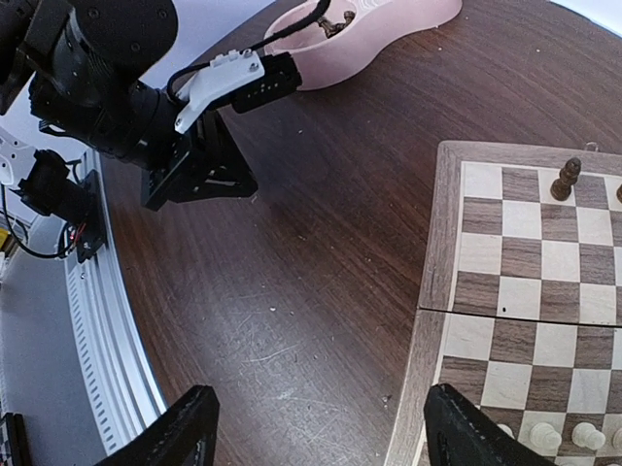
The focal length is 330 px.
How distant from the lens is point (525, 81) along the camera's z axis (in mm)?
280

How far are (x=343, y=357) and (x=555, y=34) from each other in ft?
1.47

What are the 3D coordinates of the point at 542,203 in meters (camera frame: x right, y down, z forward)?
(0.169, -0.020, 0.206)

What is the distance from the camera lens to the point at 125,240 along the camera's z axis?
15.79 inches

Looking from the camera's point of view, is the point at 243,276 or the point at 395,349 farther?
the point at 243,276

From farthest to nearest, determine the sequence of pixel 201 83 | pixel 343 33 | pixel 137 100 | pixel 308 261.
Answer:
pixel 343 33 → pixel 308 261 → pixel 201 83 → pixel 137 100

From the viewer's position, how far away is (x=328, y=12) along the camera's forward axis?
1.320ft

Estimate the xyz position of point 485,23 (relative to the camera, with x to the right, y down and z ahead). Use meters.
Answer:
(0.222, -0.270, 0.334)

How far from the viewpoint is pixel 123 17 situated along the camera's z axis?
0.368ft

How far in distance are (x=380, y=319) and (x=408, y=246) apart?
0.209ft

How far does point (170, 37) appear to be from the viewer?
134mm

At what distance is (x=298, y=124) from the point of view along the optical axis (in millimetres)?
363

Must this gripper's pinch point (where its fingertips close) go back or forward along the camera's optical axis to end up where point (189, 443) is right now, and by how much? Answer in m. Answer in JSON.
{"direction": "back", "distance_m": 0.018}

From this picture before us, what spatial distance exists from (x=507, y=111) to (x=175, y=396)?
43.3 cm

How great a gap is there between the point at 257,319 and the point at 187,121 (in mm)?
175

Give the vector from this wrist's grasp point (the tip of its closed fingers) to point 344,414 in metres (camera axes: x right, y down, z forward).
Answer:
(0.020, 0.084, 0.130)

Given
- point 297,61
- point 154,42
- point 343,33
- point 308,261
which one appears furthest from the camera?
point 297,61

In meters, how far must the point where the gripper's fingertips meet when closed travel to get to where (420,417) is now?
0.13

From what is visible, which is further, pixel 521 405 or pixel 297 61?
pixel 297 61

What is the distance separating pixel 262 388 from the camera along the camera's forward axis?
0.25 m

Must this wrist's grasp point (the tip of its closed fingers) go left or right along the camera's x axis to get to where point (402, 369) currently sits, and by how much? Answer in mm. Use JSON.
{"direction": "right", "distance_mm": 62}

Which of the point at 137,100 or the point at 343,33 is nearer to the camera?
the point at 137,100

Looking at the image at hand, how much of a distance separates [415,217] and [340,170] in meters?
0.09

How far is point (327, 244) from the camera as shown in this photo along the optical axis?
28.8 cm

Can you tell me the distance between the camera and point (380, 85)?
0.35m

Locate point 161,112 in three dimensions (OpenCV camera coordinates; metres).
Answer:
(-0.109, -0.083, 0.206)

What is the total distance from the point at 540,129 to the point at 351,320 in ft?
0.82
